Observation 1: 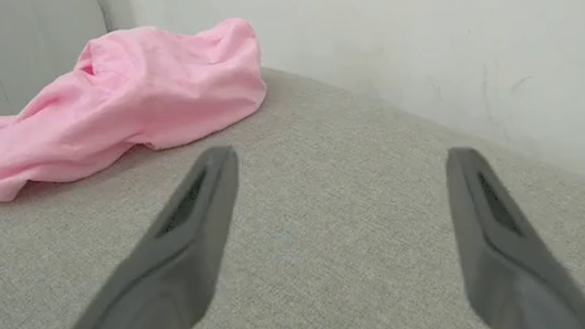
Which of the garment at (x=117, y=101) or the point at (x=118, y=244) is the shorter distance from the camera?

point at (x=118, y=244)

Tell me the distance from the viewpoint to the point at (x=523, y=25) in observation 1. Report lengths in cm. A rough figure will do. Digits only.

50

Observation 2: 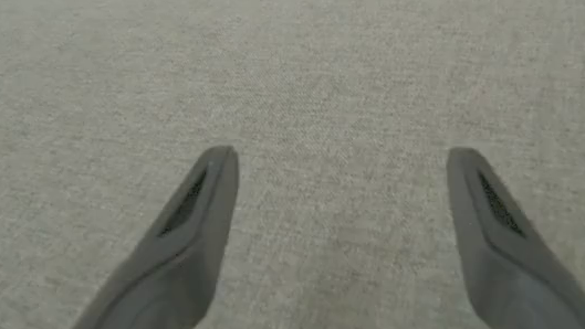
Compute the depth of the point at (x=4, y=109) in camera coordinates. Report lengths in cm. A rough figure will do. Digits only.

22

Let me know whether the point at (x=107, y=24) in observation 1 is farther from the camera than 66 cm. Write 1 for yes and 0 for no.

1

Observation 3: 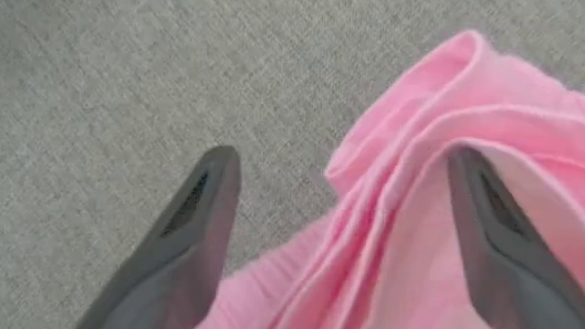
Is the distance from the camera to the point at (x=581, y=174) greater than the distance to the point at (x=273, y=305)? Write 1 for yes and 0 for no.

0

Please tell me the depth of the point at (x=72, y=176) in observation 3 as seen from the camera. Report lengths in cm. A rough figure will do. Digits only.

18

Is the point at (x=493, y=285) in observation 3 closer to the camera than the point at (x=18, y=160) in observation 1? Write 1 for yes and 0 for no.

1

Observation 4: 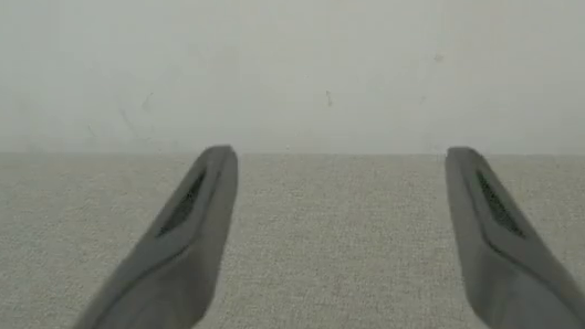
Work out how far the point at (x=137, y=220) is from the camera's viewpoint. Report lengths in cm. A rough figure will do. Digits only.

43

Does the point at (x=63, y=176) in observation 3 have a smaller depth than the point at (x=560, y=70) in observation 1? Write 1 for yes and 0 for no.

1

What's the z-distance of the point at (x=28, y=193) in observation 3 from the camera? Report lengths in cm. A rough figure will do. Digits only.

18

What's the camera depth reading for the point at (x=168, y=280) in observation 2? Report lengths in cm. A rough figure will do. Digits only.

8

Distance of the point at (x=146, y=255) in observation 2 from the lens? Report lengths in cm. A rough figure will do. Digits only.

8

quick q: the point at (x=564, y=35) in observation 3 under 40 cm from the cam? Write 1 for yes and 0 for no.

1

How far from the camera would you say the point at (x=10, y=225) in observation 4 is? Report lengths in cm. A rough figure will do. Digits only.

45

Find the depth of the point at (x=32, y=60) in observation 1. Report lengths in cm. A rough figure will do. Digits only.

98

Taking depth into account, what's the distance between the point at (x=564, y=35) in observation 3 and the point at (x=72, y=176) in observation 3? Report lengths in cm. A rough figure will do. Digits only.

16

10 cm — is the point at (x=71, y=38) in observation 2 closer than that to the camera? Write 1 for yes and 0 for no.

0

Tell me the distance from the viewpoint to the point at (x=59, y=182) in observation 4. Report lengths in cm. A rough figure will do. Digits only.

51

